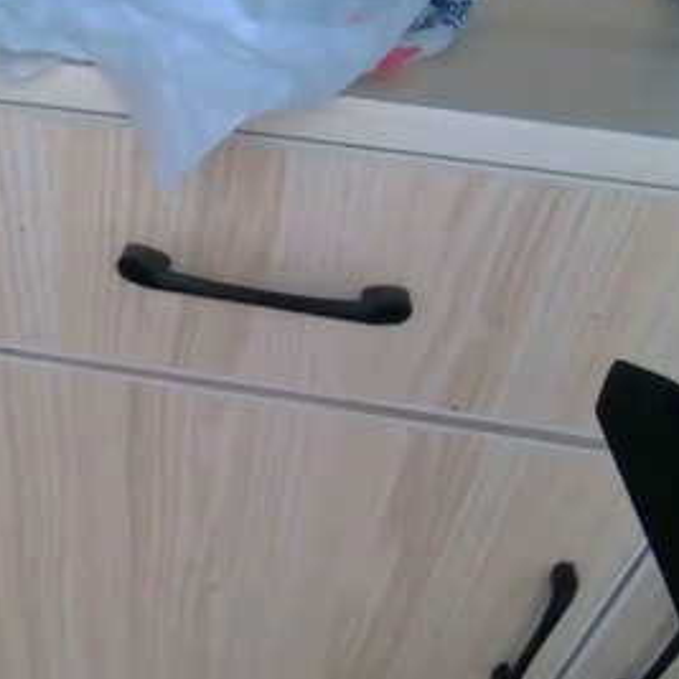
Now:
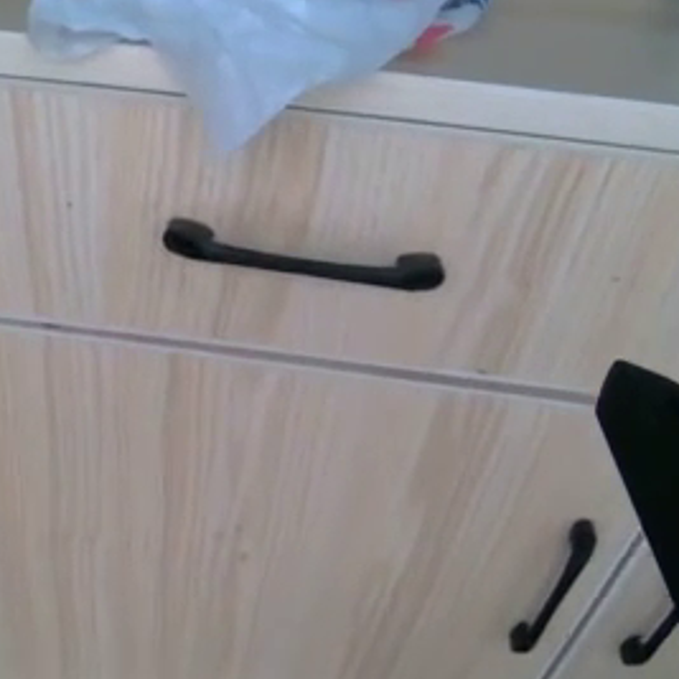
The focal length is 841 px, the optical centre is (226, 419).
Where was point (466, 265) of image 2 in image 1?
[436, 299]
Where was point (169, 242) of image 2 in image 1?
[123, 270]
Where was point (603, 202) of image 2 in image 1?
[580, 236]
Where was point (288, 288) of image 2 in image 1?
[251, 318]
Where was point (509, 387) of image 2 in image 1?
[485, 425]
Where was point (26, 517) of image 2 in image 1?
out of view
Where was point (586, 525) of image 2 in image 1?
[567, 567]
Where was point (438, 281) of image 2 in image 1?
[406, 315]
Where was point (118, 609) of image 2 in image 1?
[88, 636]
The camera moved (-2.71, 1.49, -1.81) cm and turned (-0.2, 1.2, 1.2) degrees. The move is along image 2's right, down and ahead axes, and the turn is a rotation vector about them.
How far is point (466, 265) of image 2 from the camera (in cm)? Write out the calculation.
Same point in image 1: (436, 299)
Lens distortion: small
Corrected for the turn = (436, 299) rotated by (0.2, -1.2, -1.2) degrees = (415, 292)
Disparity in x = 415 - 466 = -51 px
Pixels from centre = 415 - 226 = 189 px
Depth = (focal length * move right - pixels from centre * move ahead) / disparity = (841 * (-2.71) - 189 * (-1.81)) / (-51) = (-2279.11 - (-342.09)) / (-51) = -1937.02 / (-51) = 38.0 cm
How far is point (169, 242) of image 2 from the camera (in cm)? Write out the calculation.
Same point in image 1: (123, 270)
Lens distortion: small
Corrected for the turn = (123, 270) rotated by (0.2, -1.2, -1.2) degrees = (102, 269)
Disparity in x = 102 - 169 = -67 px
Pixels from centre = 102 - 226 = -124 px
Depth = (focal length * move right - pixels from centre * move ahead) / disparity = (841 * (-2.71) - (-124) * (-1.81)) / (-67) = (-2279.11 - 224.44) / (-67) = -2503.55 / (-67) = 37.4 cm
